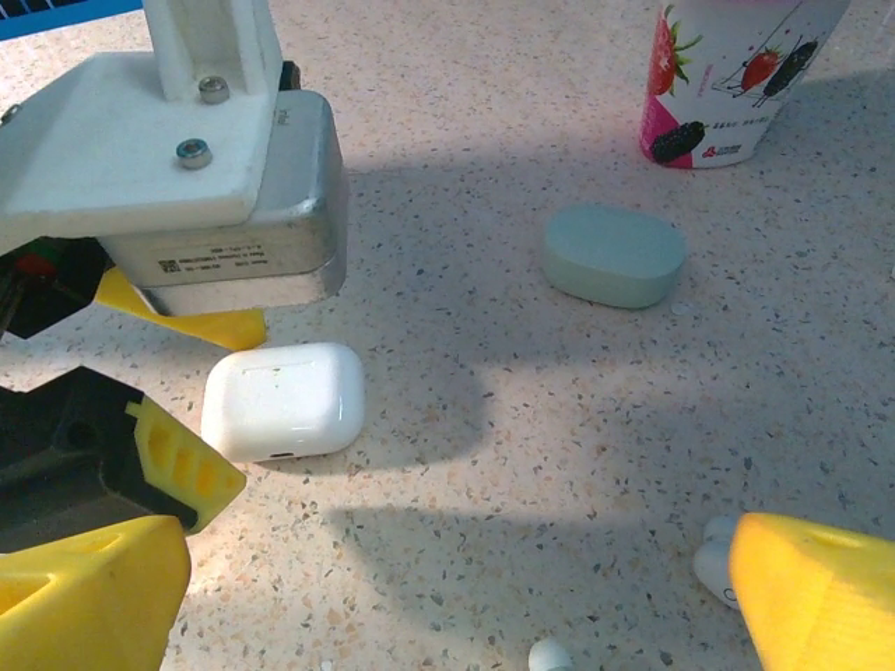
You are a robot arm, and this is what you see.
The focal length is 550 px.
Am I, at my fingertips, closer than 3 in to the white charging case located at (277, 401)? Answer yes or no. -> no
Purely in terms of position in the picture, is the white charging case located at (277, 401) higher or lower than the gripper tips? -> higher
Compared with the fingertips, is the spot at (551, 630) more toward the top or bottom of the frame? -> bottom
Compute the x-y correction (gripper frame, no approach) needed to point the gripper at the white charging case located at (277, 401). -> left by 2.5 in, down by 1.3 in
